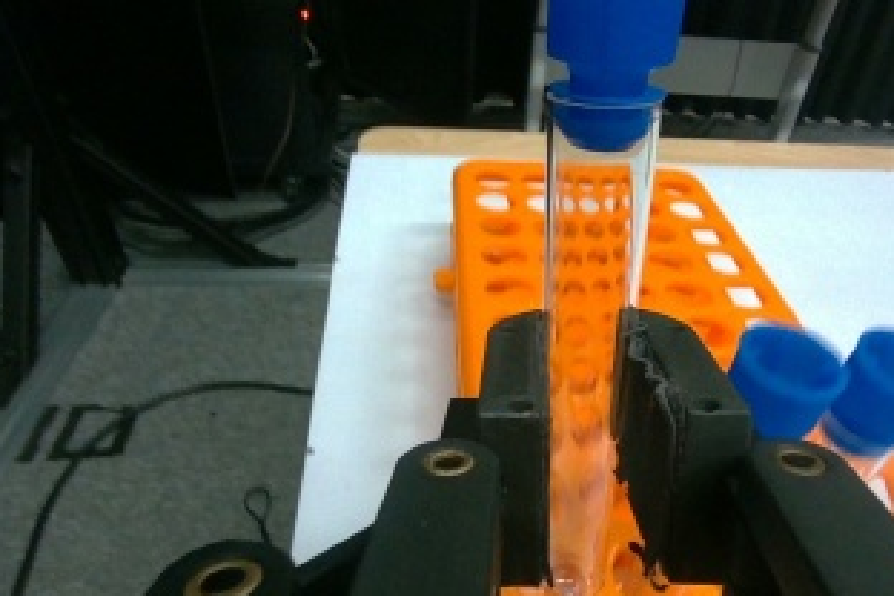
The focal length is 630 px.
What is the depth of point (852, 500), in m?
0.07
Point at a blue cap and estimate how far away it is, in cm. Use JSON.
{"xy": [786, 371], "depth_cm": 8.9}
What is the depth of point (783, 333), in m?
0.10
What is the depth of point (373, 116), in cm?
198.9
